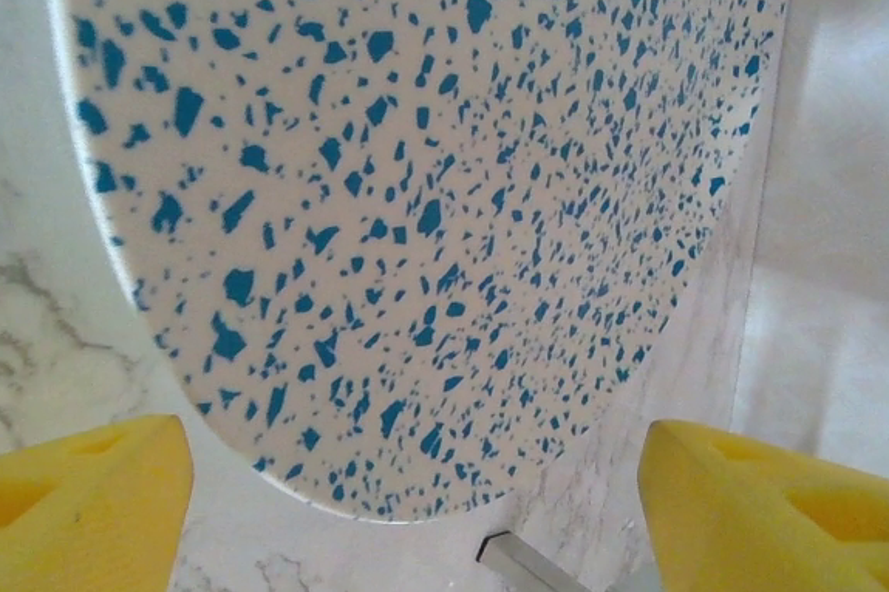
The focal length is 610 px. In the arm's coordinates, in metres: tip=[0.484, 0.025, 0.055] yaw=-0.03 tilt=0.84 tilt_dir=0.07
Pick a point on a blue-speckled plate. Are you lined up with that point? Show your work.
Blue-speckled plate: at (427, 172)
Going straight down, the gripper lands at: (302, 377)
Gap right in the picture: about 0.036 m
Gap up in the picture: about 0.031 m
Picture right, in the arm's axes = (cos(yaw), sin(yaw)) = (cos(-0.03), sin(-0.03)) = (1.000, -0.030)
Picture up, in the arm's axes = (-sin(yaw), cos(yaw)) = (0.030, 1.000)
Move = gap right * picture right + gap up * picture up = 0.036 * (1.000, -0.030) + 0.031 * (0.030, 1.000) = (0.037, 0.030) m
Target = tip + move = (0.484, 0.025) + (0.037, 0.030) = (0.521, 0.055) m
Length of the move = sqrt(0.037^2 + 0.030^2) = 0.048 m
Lined up (within 0.02 m)? 0.048 >= 0.02, so no
